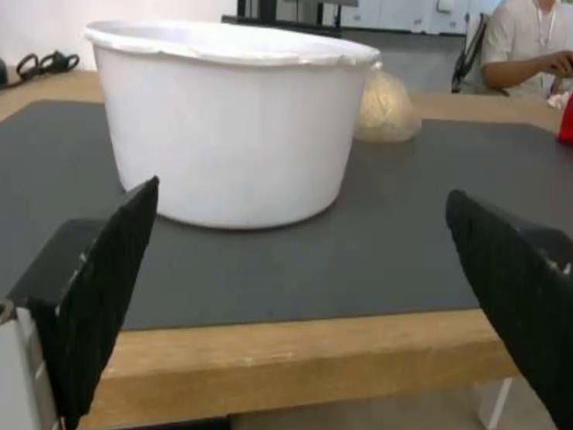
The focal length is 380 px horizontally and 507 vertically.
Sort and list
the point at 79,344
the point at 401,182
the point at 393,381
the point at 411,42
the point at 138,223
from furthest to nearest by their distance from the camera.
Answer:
1. the point at 411,42
2. the point at 401,182
3. the point at 393,381
4. the point at 138,223
5. the point at 79,344

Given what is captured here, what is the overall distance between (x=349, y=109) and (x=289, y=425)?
3.381 feet

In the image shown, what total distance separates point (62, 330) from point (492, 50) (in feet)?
7.515

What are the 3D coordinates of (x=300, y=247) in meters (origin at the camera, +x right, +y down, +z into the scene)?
(0.009, 0.016, 0.248)

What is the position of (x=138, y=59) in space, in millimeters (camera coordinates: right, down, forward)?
(-84, -66, 207)

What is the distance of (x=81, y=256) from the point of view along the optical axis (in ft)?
0.277

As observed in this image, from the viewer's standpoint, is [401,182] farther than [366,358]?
Yes

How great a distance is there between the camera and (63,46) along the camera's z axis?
0.686m

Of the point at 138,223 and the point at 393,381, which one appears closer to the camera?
the point at 138,223

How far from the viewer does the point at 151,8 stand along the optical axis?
0.705 meters

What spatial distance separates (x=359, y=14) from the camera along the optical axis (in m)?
2.688

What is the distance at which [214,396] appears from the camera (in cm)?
17.6

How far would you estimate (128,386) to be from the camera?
16.4cm

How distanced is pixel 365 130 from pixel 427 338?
0.282 metres

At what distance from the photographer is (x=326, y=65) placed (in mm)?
218

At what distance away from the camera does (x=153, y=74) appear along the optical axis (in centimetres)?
20.7

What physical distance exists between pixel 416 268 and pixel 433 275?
1.0 centimetres
